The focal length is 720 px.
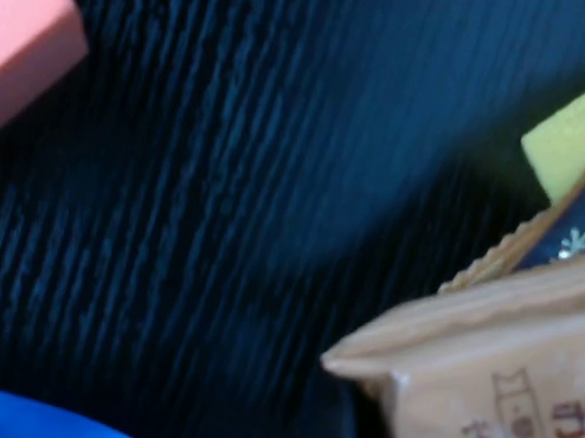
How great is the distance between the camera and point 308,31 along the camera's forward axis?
0.126m

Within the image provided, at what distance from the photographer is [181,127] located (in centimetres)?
12.2

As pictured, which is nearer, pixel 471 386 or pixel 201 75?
pixel 471 386

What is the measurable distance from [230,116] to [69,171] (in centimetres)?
2.9

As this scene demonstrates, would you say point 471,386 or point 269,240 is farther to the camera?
point 269,240

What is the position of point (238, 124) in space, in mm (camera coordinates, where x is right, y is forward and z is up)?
(-9, 124, 16)

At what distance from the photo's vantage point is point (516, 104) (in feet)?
0.447

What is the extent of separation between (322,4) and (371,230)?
41 millimetres

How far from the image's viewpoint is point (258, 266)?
12.7cm

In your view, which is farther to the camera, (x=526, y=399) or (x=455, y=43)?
(x=455, y=43)

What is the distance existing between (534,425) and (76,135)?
8.1cm

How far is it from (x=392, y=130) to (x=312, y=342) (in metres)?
0.041

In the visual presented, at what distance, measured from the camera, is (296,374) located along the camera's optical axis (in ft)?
0.427

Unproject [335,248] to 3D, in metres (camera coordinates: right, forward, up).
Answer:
(0.008, 0.130, -0.005)

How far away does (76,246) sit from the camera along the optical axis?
0.392 feet

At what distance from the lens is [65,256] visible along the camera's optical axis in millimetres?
119

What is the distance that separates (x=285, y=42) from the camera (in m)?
0.125

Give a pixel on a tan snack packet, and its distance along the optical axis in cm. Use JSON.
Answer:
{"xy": [501, 399], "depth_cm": 9.2}
